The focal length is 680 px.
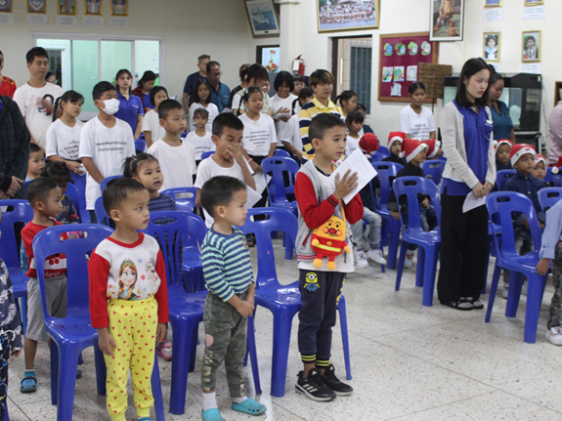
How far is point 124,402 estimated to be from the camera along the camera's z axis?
2656 mm

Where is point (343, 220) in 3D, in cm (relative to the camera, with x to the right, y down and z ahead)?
(28, 4, 307)

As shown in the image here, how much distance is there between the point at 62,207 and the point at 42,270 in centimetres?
79

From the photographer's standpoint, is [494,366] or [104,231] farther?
[494,366]

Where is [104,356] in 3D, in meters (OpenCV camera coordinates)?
(-0.74, 0.61, 2.81)

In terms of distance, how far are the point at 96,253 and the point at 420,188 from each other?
3044 mm

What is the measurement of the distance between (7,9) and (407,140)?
7.23 metres

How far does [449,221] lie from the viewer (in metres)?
4.52

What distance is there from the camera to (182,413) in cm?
295

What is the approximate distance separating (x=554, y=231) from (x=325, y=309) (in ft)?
5.12

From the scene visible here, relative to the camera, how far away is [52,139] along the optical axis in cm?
505

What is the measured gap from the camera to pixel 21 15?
10.4 meters

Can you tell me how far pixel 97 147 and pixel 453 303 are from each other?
2.67 meters

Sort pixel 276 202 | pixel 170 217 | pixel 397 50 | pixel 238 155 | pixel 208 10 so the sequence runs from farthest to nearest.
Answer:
1. pixel 208 10
2. pixel 397 50
3. pixel 276 202
4. pixel 238 155
5. pixel 170 217

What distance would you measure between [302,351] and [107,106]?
8.21 feet

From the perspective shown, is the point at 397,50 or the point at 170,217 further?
the point at 397,50

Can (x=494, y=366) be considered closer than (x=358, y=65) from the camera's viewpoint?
Yes

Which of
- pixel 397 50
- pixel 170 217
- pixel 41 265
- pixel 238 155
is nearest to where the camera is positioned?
pixel 41 265

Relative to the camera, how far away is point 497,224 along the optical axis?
5011 mm

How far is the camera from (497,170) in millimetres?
5893

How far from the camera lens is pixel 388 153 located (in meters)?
7.08

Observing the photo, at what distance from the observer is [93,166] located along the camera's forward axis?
183 inches

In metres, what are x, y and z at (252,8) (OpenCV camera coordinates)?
(-0.50, -3.61, 12.08)
